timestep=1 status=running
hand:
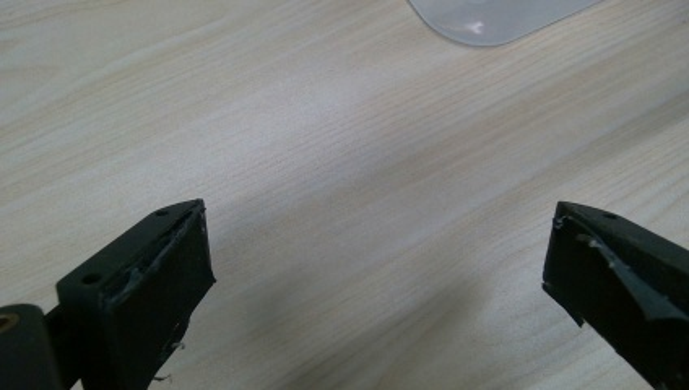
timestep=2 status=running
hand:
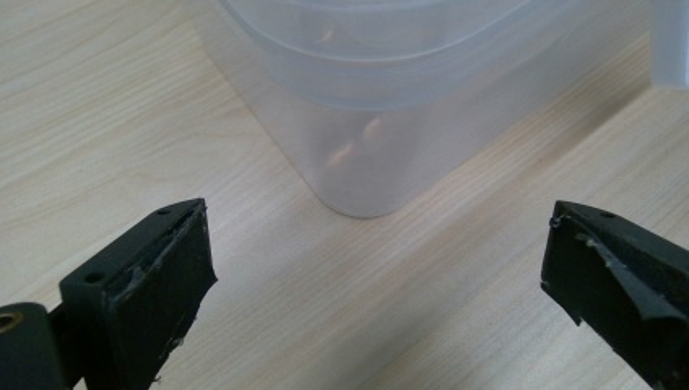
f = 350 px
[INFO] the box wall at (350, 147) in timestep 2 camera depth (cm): 18.7
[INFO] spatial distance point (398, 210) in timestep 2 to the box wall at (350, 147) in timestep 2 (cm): 4.3
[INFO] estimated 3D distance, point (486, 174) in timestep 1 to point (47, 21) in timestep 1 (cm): 19.8
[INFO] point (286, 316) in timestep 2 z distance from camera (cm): 15.5
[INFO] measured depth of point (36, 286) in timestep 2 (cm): 16.5
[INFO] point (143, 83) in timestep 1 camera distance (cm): 14.5
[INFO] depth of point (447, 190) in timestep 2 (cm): 17.6
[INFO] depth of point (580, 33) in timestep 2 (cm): 21.2
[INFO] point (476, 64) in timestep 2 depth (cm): 20.5
